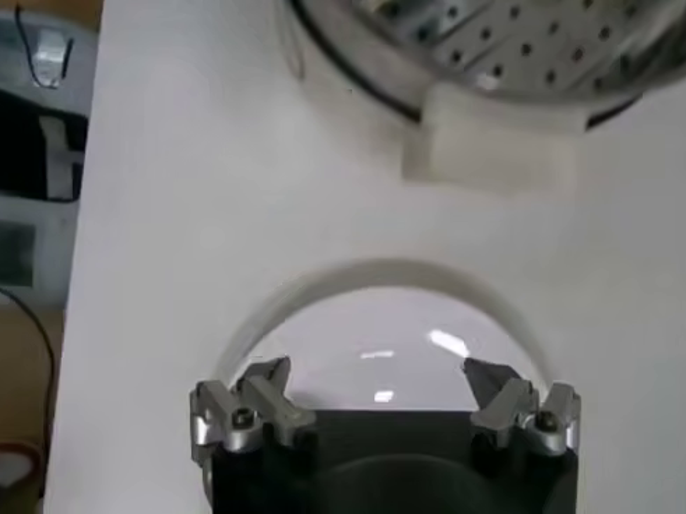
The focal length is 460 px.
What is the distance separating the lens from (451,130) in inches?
9.19

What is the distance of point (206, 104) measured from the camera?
41.8cm

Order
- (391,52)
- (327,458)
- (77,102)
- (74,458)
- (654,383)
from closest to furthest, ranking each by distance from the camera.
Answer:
(327,458) → (391,52) → (74,458) → (654,383) → (77,102)

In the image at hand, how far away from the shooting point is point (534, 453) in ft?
0.47

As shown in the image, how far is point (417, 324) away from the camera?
406 mm

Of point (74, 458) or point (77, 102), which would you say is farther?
point (77, 102)

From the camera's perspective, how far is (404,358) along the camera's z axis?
1.351 ft

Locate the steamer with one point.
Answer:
[534, 49]

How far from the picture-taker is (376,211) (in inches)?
16.78

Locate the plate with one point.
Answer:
(326, 302)

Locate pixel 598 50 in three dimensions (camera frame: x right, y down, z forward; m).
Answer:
(0.165, -0.133, 0.293)

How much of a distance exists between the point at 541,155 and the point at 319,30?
14.1 cm

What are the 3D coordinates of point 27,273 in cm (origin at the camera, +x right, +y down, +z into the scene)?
(-60.6, 3.1, 90.2)

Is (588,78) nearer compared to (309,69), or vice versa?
(588,78)

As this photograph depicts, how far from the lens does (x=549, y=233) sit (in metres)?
0.44

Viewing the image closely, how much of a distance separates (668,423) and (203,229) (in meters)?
0.48

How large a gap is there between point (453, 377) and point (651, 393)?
0.675ft

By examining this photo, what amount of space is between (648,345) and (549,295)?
11.5cm

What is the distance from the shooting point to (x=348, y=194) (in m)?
0.42
